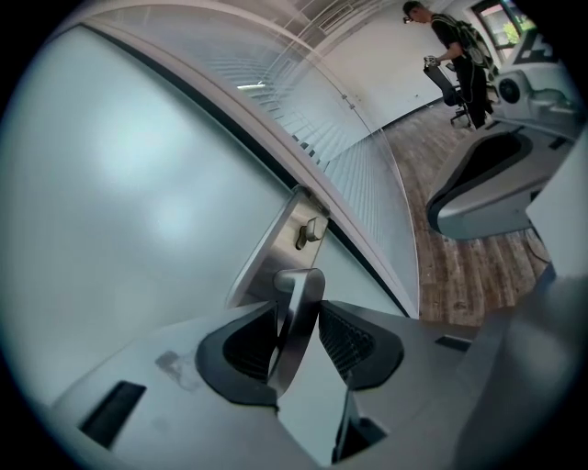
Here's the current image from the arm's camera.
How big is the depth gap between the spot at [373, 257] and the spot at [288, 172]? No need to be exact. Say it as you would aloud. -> Nine centimetres.
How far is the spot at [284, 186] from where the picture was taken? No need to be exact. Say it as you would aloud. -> Twenty centimetres.
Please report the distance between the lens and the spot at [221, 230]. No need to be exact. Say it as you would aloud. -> Thirteen centimetres.
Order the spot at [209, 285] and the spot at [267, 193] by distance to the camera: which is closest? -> The spot at [209, 285].
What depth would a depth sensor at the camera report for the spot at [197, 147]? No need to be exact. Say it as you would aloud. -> Thirteen centimetres.
